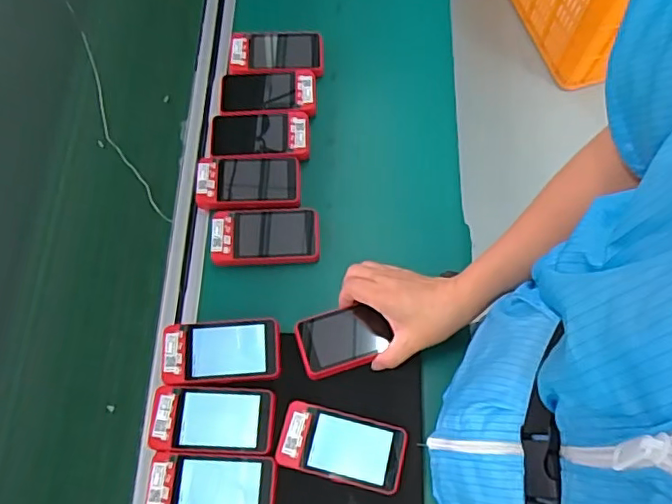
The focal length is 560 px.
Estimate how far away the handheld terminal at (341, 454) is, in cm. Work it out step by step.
Edge pixels: (280, 433), (403, 465)
True size ≈ 12.4 cm
Size in the image = √((403 − 280)² + (465 − 433)²) = 127 px
Distance from the camera = focal length × true size ÷ size in the image = 560 × 12.4 ÷ 127 = 54.7 cm
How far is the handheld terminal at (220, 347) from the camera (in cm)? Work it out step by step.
Edge pixels: (161, 356), (280, 348)
True size ≈ 12.2 cm
Size in the image = √((280 − 161)² + (356 − 348)²) = 119 px
Distance from the camera = focal length × true size ÷ size in the image = 560 × 12.2 ÷ 119 = 57.4 cm
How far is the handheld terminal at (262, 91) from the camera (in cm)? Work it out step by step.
Edge pixels: (220, 90), (316, 94)
True size ≈ 12.0 cm
Size in the image = √((316 − 220)² + (94 − 90)²) = 96 px
Distance from the camera = focal length × true size ÷ size in the image = 560 × 12.0 ÷ 96 = 70.0 cm
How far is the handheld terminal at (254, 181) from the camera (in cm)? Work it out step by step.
Edge pixels: (195, 184), (300, 184)
True size ≈ 12.4 cm
Size in the image = 300 − 195 = 105 px
Distance from the camera = focal length × true size ÷ size in the image = 560 × 12.4 ÷ 105 = 66.1 cm
